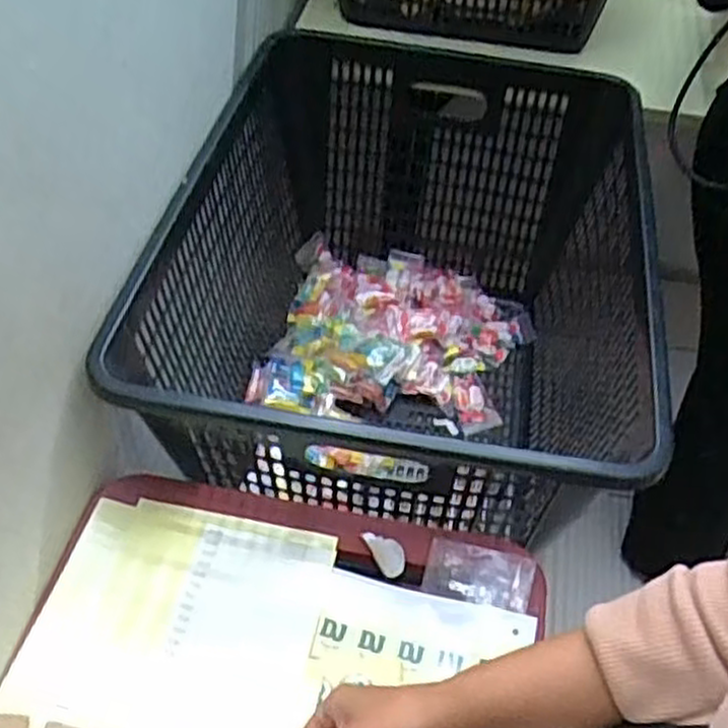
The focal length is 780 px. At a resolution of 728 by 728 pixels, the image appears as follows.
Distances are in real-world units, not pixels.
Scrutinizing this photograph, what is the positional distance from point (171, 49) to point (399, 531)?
464 mm

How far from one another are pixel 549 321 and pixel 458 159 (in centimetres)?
24.3

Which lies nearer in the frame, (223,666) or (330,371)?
(223,666)

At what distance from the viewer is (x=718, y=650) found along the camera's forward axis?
1.182 feet

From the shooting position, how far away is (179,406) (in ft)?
1.80

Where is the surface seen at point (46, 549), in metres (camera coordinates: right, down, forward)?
(-0.232, 0.137, 0.579)

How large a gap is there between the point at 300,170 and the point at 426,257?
21.7 centimetres

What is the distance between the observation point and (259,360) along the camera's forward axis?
0.95m

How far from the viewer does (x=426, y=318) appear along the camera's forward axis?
1012 mm

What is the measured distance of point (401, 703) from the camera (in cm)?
43.1

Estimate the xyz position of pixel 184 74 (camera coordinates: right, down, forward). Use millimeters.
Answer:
(-164, -266, 736)

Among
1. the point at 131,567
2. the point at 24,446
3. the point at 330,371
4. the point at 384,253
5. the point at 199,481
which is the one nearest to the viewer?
the point at 24,446

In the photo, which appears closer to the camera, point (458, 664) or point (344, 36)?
point (458, 664)

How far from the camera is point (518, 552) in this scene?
1.989 feet

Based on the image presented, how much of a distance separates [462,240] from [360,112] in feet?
0.74

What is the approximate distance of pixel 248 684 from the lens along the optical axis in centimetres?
55.6

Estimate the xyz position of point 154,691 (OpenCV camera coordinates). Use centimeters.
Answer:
(-14.6, 23.1, 54.8)

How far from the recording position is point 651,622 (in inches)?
14.98

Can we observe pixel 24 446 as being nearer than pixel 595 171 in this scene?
Yes

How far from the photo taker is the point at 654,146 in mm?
968

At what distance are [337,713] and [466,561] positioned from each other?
0.592 feet

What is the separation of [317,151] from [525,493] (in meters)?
0.62

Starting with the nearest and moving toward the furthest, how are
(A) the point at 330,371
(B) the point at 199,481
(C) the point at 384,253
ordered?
(B) the point at 199,481
(A) the point at 330,371
(C) the point at 384,253
